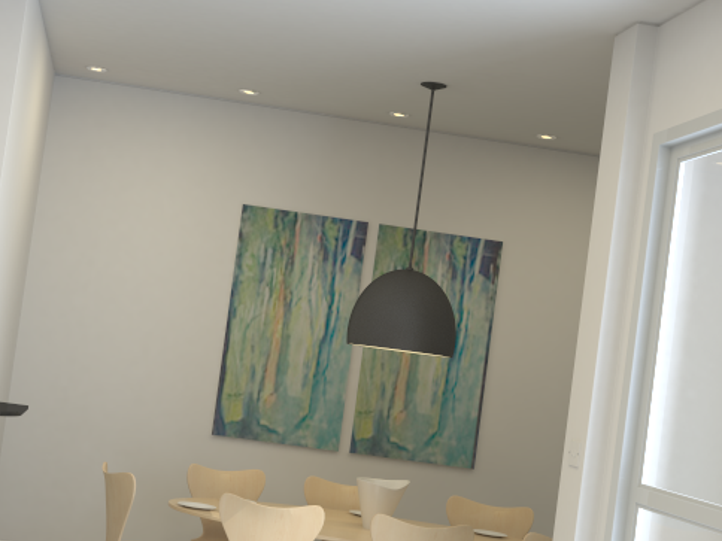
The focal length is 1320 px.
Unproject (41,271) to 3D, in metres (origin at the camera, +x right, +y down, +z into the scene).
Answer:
(-2.04, 0.01, 8.28)

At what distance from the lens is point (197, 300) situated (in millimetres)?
8455

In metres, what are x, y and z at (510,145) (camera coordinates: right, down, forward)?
(0.98, -0.83, 8.90)

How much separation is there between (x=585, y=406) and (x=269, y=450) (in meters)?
3.25

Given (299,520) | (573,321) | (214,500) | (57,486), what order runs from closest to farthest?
1. (299,520)
2. (214,500)
3. (57,486)
4. (573,321)

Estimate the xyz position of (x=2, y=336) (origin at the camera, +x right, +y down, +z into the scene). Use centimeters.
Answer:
(-196, 36, 706)

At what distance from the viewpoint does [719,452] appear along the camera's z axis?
15.8 ft

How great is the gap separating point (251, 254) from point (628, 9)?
3555 mm

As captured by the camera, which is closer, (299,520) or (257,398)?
(299,520)

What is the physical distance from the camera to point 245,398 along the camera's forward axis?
8.47 metres

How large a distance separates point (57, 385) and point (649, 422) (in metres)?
4.19

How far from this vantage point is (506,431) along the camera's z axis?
346 inches

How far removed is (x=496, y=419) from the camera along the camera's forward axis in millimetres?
8793

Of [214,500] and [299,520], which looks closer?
[299,520]

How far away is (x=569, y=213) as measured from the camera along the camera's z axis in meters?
8.95

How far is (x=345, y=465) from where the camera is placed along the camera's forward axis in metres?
8.59

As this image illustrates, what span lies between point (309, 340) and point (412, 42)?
2626 mm

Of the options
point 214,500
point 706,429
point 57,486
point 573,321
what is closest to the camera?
point 706,429

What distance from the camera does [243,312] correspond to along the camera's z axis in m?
8.49

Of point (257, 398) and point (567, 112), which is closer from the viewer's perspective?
point (567, 112)

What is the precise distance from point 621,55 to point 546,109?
1865 mm

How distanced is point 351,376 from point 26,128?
2878 mm

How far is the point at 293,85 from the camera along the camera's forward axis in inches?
311
